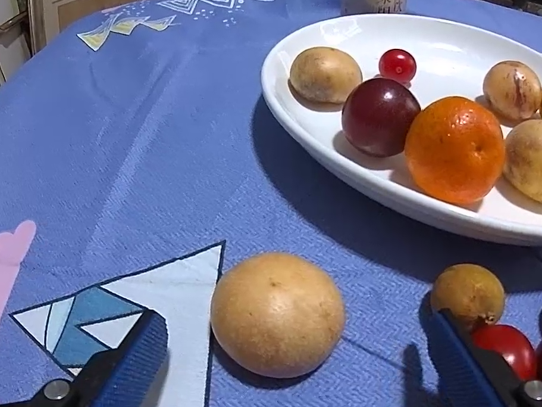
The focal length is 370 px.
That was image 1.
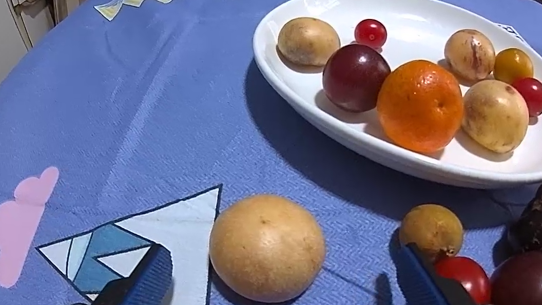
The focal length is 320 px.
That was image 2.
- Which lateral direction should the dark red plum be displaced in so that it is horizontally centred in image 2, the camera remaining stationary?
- Left
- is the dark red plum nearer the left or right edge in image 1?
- Right
